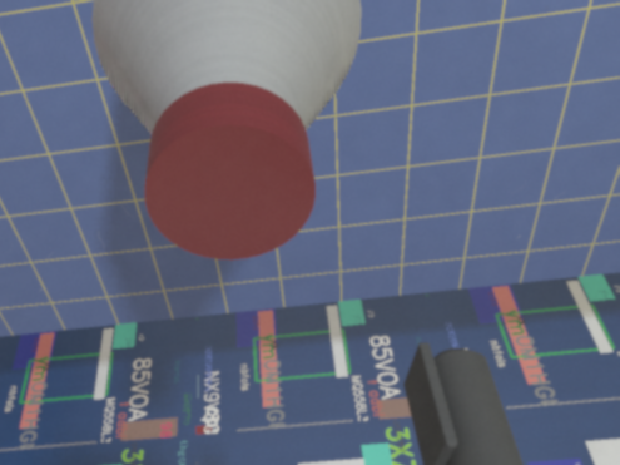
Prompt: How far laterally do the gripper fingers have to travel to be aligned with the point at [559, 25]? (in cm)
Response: 15.7 cm to the right

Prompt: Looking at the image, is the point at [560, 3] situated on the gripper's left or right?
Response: Right

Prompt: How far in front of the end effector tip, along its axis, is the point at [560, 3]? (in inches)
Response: Approx. 8.7 in

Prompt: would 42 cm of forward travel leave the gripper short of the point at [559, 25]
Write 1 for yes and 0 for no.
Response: 0

